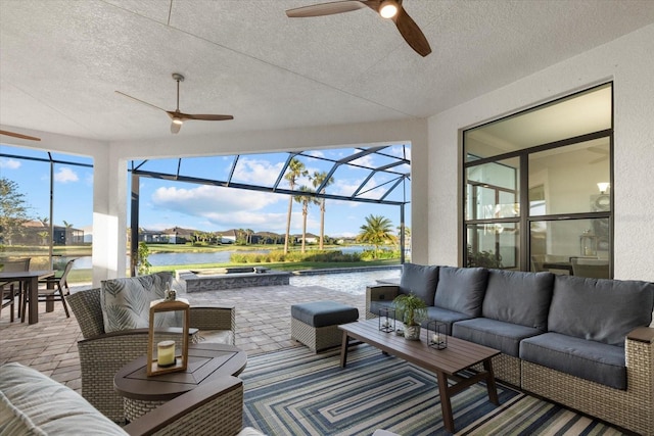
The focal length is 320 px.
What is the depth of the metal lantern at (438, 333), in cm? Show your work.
Edges: (437, 320), (437, 349)
Real size ~ 25.2 cm
Apparent size = 349 - 320 = 29 px
Distance = focal length * real size / apparent size = 320 * 25.2 / 29 = 278.1 cm
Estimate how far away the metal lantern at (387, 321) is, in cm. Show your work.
Edges: (387, 307), (387, 332)
Real size ~ 25.8 cm
Apparent size = 332 - 307 = 25 px
Distance = focal length * real size / apparent size = 320 * 25.8 / 25 = 330.2 cm
